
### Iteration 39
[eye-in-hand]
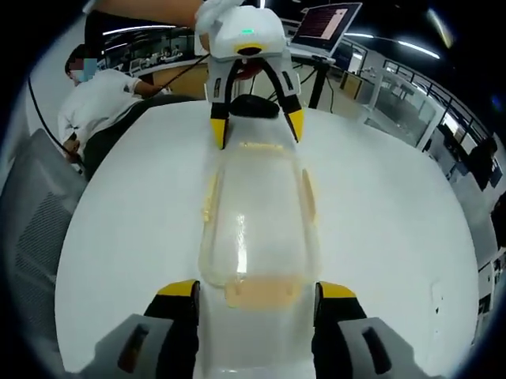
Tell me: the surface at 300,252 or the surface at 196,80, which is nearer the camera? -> the surface at 300,252
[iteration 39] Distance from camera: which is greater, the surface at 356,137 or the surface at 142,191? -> the surface at 356,137
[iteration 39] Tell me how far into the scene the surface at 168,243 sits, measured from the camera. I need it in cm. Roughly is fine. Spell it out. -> fifteen centimetres

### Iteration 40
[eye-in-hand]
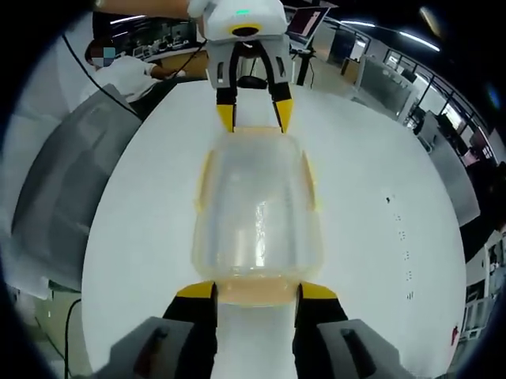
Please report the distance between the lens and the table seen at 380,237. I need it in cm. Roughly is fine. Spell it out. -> twenty-three centimetres
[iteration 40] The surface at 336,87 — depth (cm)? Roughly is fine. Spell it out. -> two hundred twenty-one centimetres
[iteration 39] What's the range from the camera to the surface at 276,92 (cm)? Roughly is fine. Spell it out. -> eighteen centimetres

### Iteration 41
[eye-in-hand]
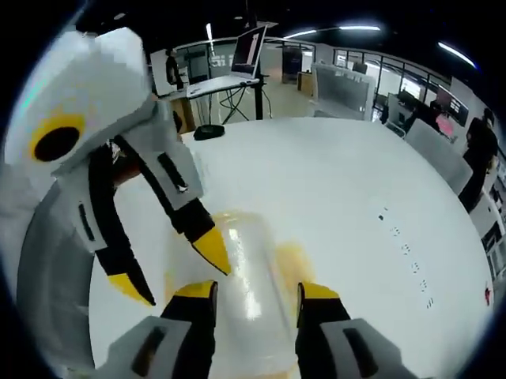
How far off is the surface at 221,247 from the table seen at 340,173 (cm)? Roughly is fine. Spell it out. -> thirty-two centimetres

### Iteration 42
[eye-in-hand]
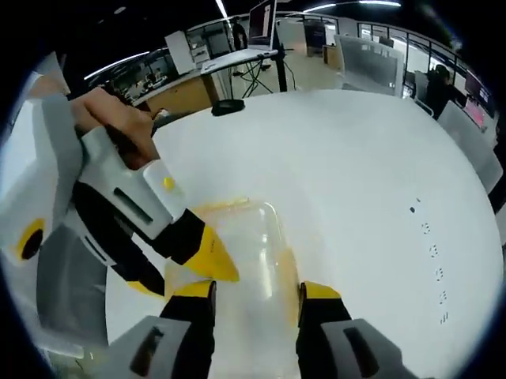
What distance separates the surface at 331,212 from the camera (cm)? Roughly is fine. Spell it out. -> twenty-two centimetres
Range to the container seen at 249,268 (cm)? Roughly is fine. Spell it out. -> nineteen centimetres

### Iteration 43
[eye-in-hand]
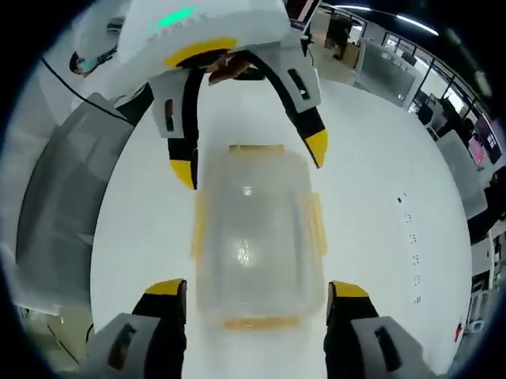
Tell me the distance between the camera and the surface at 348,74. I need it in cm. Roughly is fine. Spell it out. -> eighty-three centimetres
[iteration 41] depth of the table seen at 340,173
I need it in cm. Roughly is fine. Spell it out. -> thirty-four centimetres
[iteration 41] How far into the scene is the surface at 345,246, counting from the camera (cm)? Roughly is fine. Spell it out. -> twenty-two centimetres
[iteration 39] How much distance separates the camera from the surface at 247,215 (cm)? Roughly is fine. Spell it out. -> eighteen centimetres
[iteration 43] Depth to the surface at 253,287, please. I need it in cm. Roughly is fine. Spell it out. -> eighteen centimetres
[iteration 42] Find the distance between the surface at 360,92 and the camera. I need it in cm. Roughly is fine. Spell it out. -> forty-three centimetres
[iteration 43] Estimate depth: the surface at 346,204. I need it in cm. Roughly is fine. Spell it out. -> twenty-three centimetres
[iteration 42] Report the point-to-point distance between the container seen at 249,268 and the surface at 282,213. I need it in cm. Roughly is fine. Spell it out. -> nine centimetres
